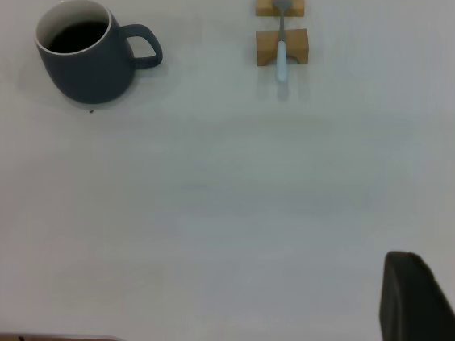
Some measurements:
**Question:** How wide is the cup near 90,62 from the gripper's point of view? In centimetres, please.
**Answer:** 9.9

